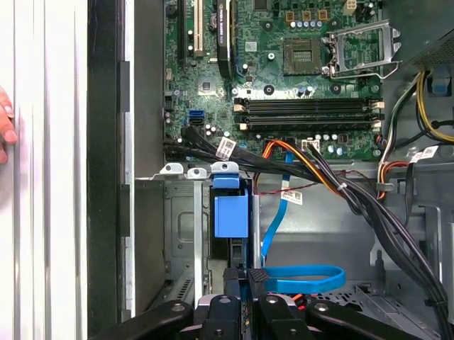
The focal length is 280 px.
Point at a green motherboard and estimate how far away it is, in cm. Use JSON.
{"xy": [283, 63], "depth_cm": 32.0}
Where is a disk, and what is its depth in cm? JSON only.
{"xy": [230, 212], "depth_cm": 17.9}
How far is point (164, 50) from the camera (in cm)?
32.8
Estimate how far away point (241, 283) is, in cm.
15.4
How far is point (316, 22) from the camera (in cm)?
32.0
